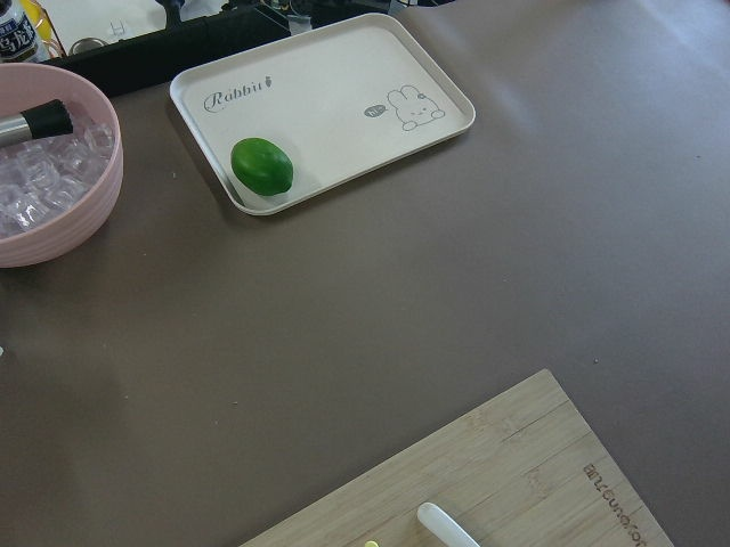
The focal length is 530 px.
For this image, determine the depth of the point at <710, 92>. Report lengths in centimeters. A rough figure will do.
It's roughly 70 centimeters from the lens.
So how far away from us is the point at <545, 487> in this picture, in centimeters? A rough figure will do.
That's 43 centimeters.
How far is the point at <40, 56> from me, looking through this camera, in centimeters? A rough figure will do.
Roughly 60 centimeters.
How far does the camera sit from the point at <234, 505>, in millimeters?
413 millimeters from the camera.
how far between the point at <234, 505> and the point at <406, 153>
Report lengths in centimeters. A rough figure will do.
That's roughly 39 centimeters.
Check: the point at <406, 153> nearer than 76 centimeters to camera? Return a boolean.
true
